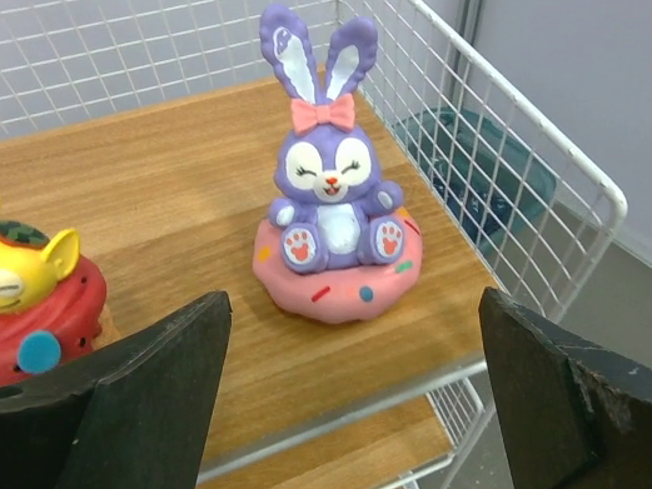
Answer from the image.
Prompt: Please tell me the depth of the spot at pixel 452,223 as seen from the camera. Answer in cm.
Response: Estimated at 20.3 cm.

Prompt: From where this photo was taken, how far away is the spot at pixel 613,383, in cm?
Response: I'd say 7.7 cm.

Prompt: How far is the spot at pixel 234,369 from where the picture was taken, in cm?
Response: Maybe 16.7 cm.

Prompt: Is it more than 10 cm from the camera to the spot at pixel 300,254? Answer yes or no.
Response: Yes

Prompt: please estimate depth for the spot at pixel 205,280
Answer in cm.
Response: Depth: 19.1 cm.

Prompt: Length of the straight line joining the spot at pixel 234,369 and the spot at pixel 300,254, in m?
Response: Estimated: 0.046 m.

